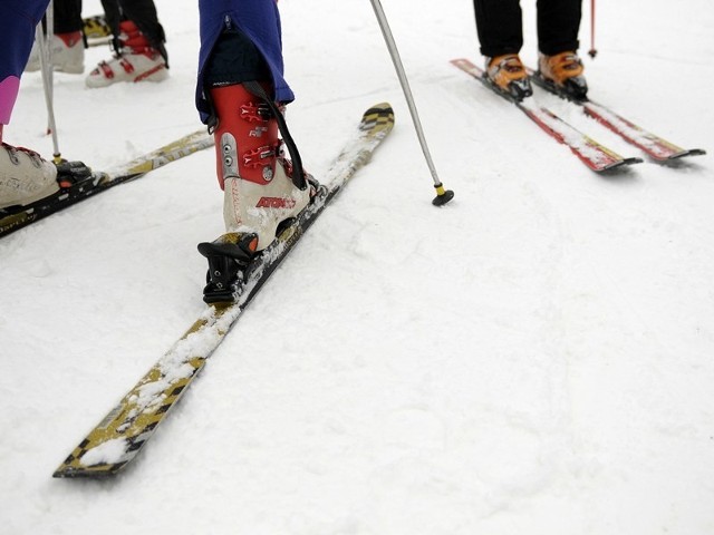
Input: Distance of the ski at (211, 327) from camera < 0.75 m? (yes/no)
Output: No
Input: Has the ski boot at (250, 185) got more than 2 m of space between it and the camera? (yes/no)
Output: No
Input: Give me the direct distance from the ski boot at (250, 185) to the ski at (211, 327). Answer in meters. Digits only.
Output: 0.30
